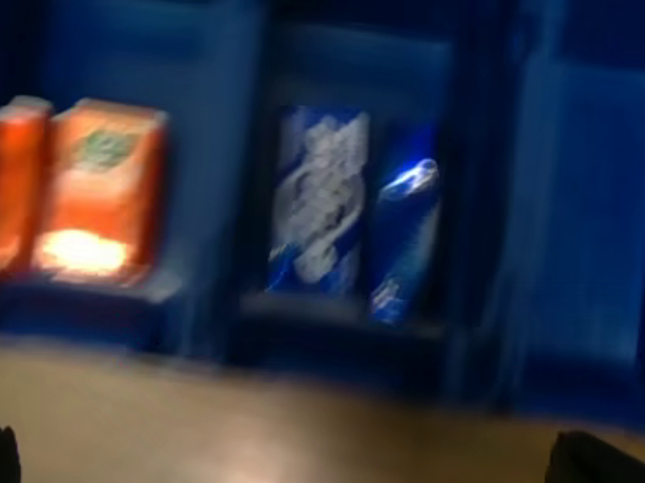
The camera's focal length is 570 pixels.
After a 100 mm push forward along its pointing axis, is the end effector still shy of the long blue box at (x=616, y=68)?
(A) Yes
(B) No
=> A
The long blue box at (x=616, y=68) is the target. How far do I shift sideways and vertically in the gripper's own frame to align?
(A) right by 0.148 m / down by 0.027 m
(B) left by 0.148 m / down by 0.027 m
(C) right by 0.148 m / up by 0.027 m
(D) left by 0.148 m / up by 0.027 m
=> C
